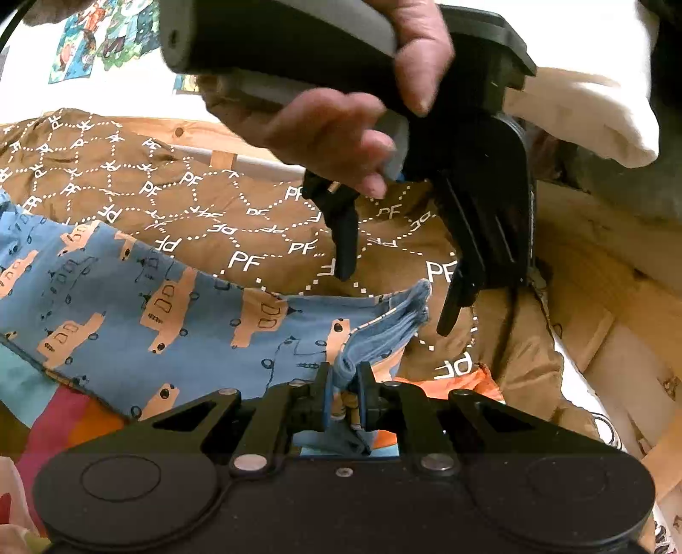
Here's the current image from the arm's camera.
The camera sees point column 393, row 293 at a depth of 0.272 m.
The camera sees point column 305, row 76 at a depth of 0.075 m.
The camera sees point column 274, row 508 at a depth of 0.043 m.
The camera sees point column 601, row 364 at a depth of 0.263 m.
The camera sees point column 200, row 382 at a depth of 0.212 m.
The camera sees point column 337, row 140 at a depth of 0.099 m.
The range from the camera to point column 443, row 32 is 0.082 m.
